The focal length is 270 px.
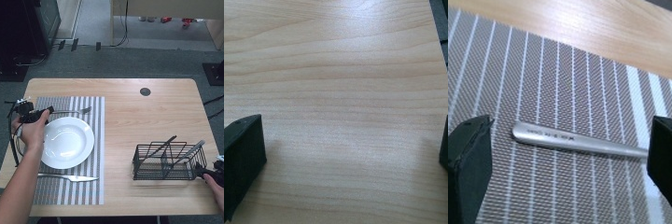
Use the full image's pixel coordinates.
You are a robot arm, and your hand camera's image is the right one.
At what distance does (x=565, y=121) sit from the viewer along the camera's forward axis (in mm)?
178

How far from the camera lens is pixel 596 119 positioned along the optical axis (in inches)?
7.42

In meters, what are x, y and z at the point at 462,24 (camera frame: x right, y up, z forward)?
(-0.069, 0.062, 0.187)

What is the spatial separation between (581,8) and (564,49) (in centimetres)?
6.4

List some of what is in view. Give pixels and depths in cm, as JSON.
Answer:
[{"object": "fork handle", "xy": [576, 142], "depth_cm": 16.8}]

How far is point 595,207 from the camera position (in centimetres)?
15.4

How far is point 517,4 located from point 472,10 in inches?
1.58

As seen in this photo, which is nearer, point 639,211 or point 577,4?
point 639,211

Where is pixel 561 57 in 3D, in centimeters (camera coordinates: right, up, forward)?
(0.1, 4.2, 20.8)

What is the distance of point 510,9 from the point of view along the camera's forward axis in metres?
0.214

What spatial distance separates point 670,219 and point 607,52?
13.9cm

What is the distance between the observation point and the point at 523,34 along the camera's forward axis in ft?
0.670

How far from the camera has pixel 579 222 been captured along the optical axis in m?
0.146

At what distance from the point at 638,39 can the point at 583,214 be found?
0.180m

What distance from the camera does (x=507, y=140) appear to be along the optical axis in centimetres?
15.5

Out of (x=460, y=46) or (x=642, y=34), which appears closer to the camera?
(x=460, y=46)

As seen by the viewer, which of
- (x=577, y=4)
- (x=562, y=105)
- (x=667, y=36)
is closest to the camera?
(x=562, y=105)

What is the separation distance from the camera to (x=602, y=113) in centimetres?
19.4
